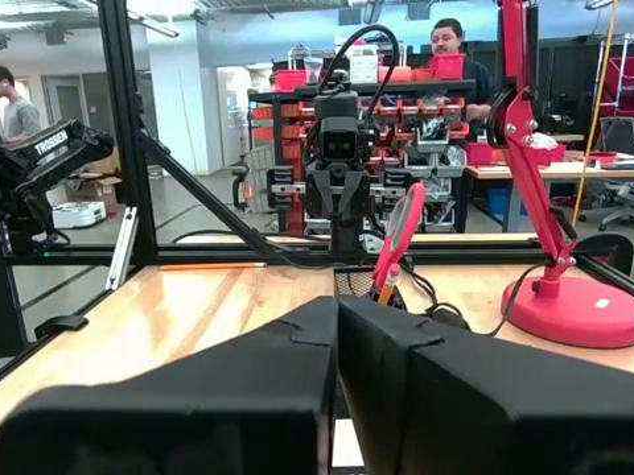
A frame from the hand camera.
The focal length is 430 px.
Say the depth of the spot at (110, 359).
It's 45.1 cm away.

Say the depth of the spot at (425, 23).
It's 386.6 cm away.

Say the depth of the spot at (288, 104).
It's 245.2 cm away.

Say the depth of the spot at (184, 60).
It's 431.4 cm away.

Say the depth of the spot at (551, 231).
It's 47.5 cm away.

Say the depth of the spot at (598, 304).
It's 49.5 cm away.

